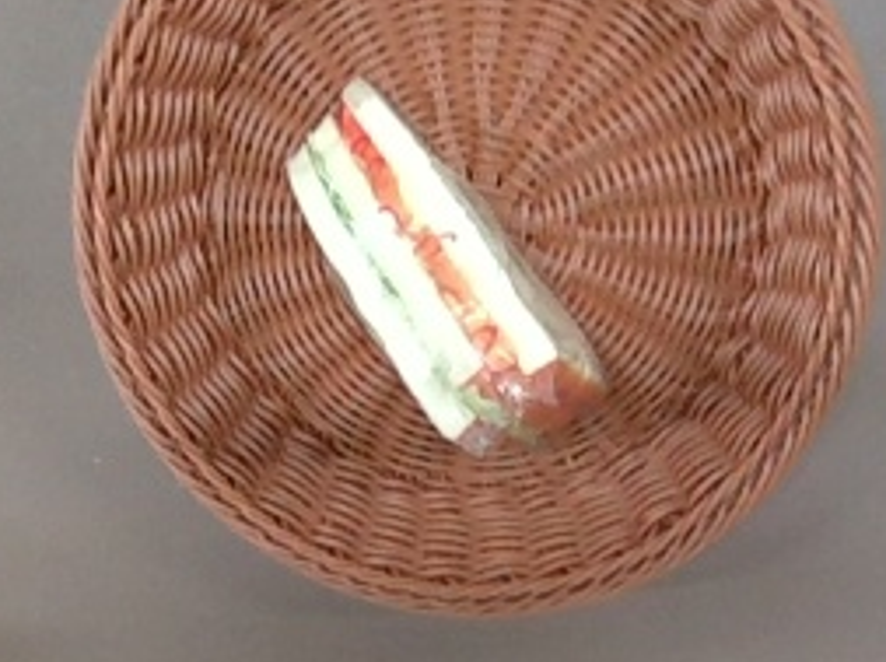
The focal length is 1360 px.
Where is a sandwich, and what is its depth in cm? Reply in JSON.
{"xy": [439, 267], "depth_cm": 45.8}
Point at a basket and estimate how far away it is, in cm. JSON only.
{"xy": [723, 99], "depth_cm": 51.3}
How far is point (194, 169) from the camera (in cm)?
52.7
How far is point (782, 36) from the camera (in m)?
0.471
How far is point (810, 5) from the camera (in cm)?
46.0
